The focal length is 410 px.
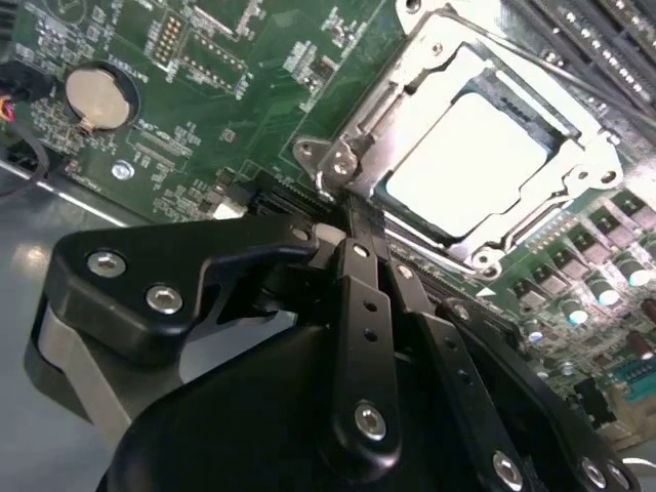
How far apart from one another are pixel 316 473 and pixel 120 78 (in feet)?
0.427

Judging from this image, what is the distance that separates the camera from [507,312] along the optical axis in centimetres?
19.0

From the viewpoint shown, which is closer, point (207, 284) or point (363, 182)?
point (207, 284)

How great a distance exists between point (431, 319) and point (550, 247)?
9.4cm

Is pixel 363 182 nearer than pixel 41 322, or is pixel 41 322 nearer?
pixel 41 322

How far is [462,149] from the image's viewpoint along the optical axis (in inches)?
5.32

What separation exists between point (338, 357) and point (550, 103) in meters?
0.113

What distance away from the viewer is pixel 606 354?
205 mm

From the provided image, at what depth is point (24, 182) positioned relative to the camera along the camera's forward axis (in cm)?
13.5

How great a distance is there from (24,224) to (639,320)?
261 mm

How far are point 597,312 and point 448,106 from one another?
5.14 inches

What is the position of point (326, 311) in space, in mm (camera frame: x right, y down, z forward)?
(0, 17, 99)

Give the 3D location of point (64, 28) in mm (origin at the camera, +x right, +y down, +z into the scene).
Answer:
(-82, -67, 125)

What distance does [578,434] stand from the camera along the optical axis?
0.089m

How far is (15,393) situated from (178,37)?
219 millimetres

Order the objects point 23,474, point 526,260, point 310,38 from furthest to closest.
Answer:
point 23,474
point 526,260
point 310,38

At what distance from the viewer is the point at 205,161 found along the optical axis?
5.92 inches

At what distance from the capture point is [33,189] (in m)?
0.147

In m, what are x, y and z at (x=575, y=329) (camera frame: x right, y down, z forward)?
(0.121, 0.042, 0.196)

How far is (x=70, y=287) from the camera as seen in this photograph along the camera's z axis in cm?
6.7

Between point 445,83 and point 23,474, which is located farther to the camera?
point 23,474

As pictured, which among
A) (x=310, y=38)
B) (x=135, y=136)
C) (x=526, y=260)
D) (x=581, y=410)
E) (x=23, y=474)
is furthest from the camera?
(x=23, y=474)

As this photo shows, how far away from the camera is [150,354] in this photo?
0.228 ft
